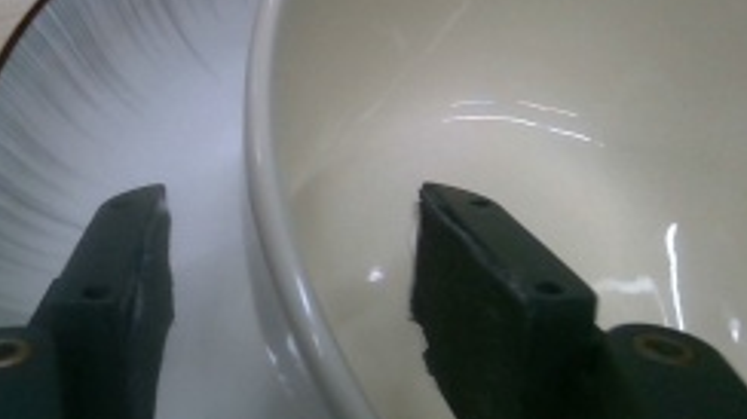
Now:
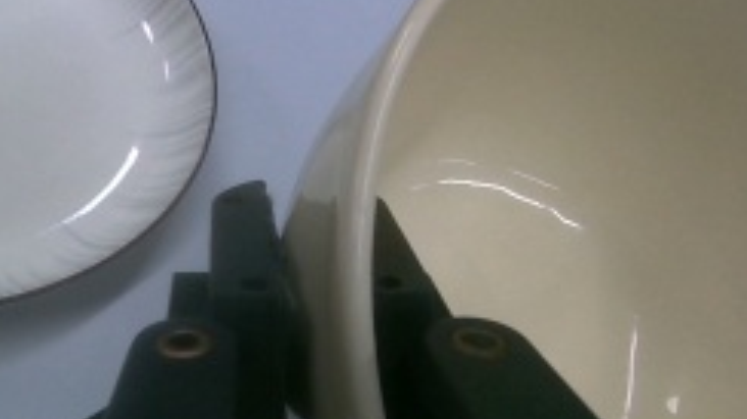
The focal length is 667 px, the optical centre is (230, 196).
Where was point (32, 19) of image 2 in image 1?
[548, 162]
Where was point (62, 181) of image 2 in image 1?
out of view
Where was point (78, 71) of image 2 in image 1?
[626, 259]
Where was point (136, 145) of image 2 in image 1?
out of view
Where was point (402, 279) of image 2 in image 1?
on the gripper
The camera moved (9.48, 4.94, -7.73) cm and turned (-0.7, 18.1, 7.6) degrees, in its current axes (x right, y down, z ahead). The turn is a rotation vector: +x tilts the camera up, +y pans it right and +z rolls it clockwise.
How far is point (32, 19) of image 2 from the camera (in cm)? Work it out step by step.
In image 1: (548, 162)
Lens distortion: small
Without the rotation = (548, 162) rotated by (0.7, -18.1, -7.6) degrees = (310, 132)
Parallax in x = 310 - 32 = 278 px
Pixels from centre = 310 - 230 = 80 px
Depth = (focal length * move right - pixels from centre * move ahead) / parallax = (667 * 9.48 - 80 * (-7.73)) / 278 = (6323.16 - (-618.4)) / 278 = 6941.56 / 278 = 25.0 cm
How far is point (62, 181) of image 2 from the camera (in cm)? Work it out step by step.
In image 1: out of view, so can't triangulate
Estimated depth: about 22.2 cm
